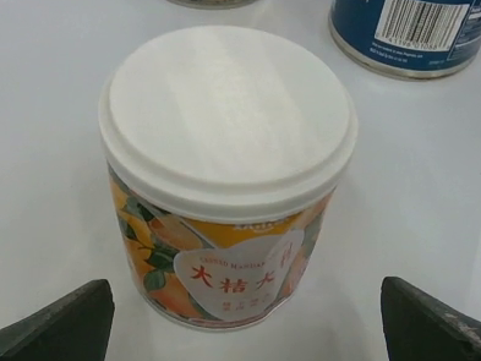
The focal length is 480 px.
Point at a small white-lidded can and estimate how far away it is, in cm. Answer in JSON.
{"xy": [229, 127], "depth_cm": 11.3}
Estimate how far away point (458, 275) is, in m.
0.18
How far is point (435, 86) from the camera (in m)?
0.24
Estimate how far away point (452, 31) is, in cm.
22.2
